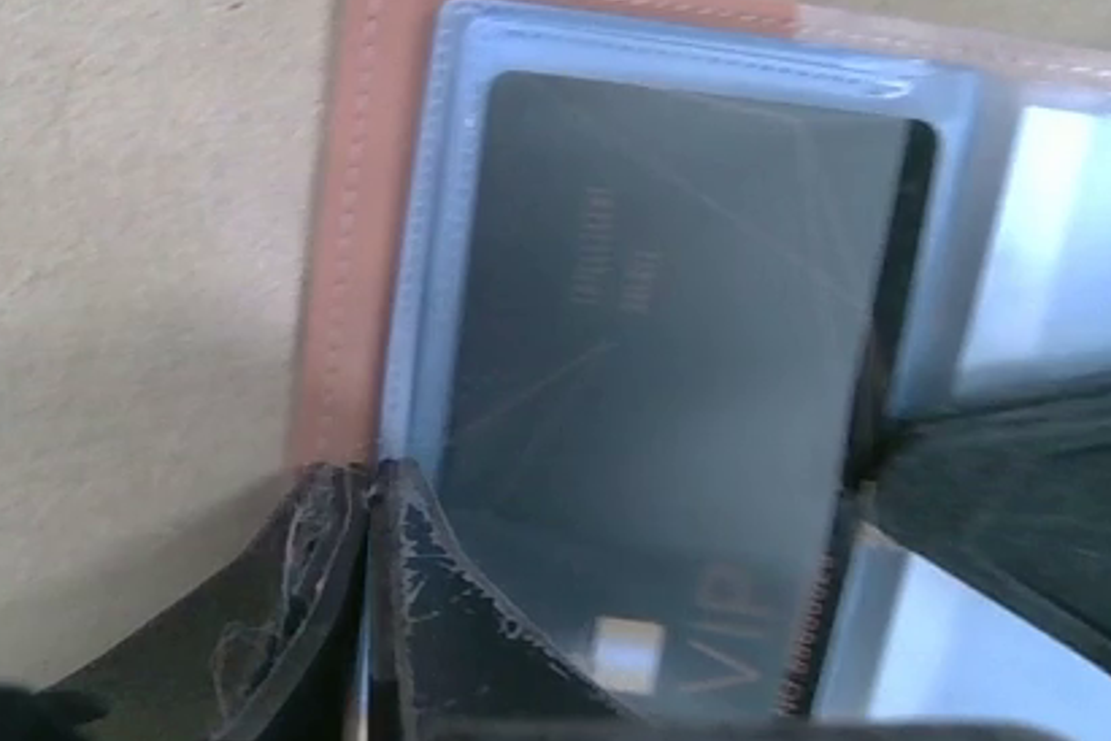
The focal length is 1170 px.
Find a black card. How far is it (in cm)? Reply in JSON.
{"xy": [693, 247], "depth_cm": 15.7}
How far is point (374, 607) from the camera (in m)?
0.10
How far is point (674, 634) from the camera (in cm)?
16.7
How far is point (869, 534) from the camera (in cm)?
16.3
